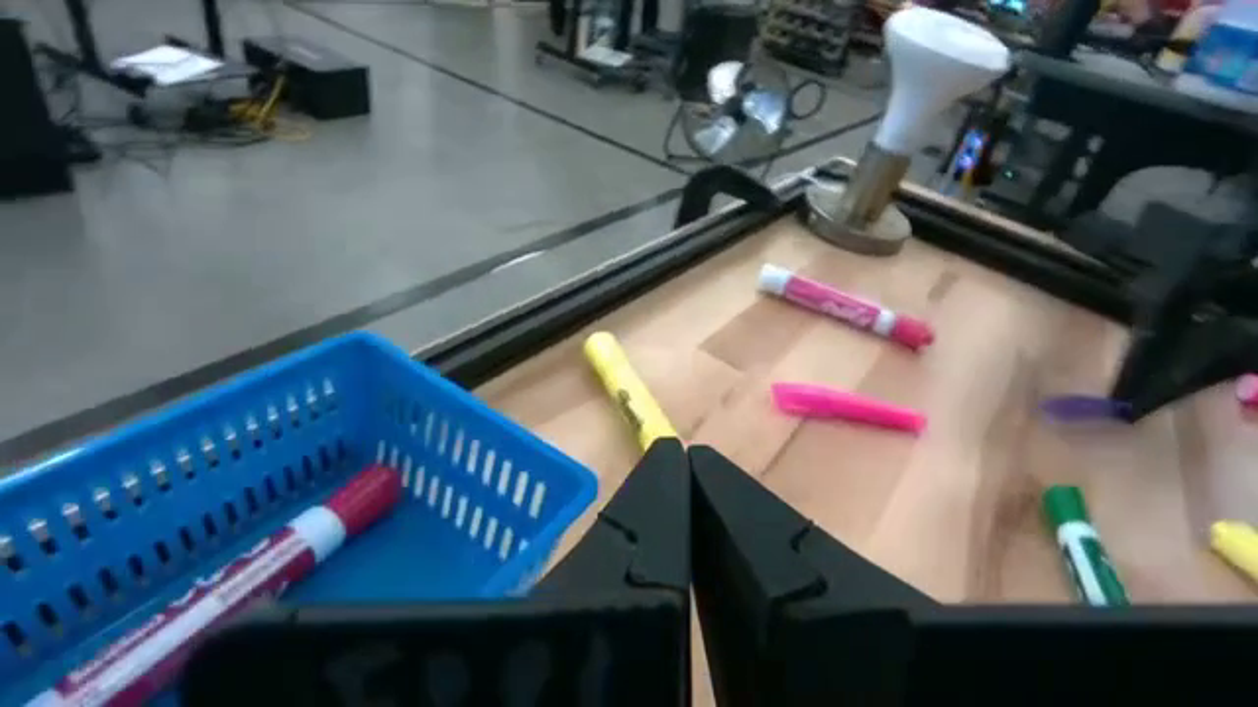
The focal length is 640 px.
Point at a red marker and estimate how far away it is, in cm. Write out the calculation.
Location: (800, 291)
Opposite edges: (761, 274), (932, 340)
Span in pixels = sqrt((932 - 761)^2 + (340 - 274)^2) = 183 px
True span: about 11.9 cm
Distance from the camera = focal length * true span / span in pixels = 640 * 11.9 / 183 = 41.6 cm
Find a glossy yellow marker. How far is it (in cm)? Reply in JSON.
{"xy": [626, 389], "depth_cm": 30.3}
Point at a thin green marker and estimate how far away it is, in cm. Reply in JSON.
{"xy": [1089, 566], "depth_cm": 26.9}
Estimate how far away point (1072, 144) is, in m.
0.816
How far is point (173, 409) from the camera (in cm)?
18.4
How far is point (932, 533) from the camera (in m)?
0.288
